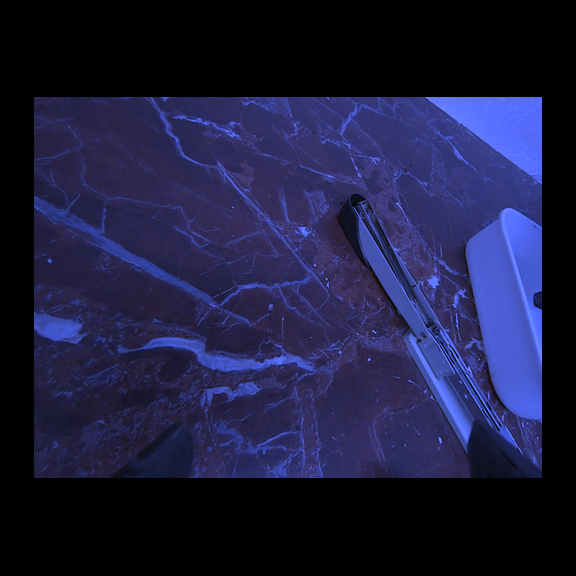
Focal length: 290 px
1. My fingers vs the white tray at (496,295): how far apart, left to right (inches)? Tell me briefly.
7.9 inches to the right, roughly.
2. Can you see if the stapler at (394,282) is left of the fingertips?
Nope
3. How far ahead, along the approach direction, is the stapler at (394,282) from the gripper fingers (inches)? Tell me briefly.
7.0 inches.
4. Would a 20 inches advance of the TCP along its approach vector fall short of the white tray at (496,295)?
Nope
